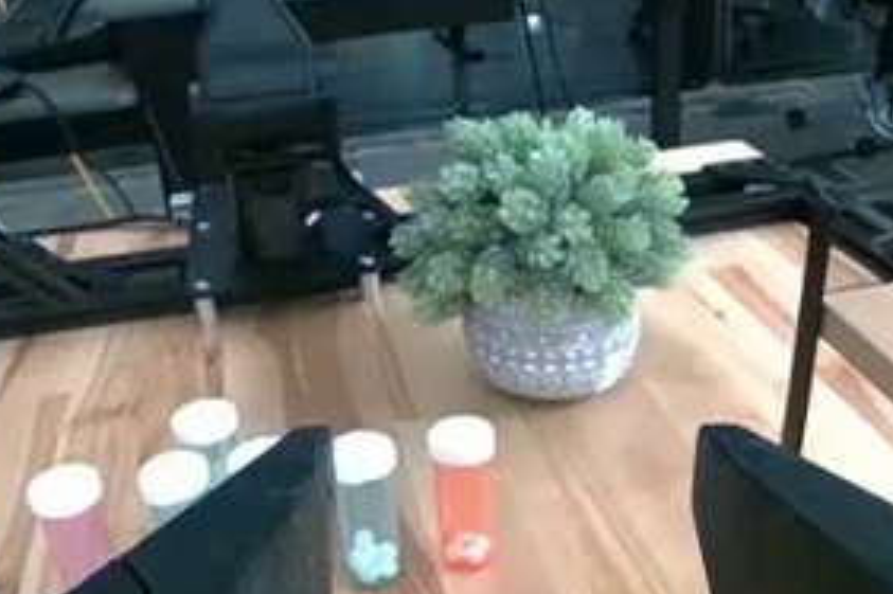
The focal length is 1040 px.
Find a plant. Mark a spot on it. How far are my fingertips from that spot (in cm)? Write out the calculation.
Where the fingertips would meet: at (534, 464), depth ≈ 10.9 cm
Plant: at (545, 227), depth ≈ 48.2 cm
Forward = object depth − fingertip depth = 48.2 − 10.9 = 37.3 cm
Right of the fingertips ≈ 4.1 cm
Down from the fingertips ≈ -4.7 cm
Total distance = √(forward² + right² + down²) = √(37.3² + 4.1² + (-4.7)²) = 37.8 cm
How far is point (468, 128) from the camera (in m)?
0.532
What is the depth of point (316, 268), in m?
0.672
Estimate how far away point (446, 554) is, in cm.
42.9
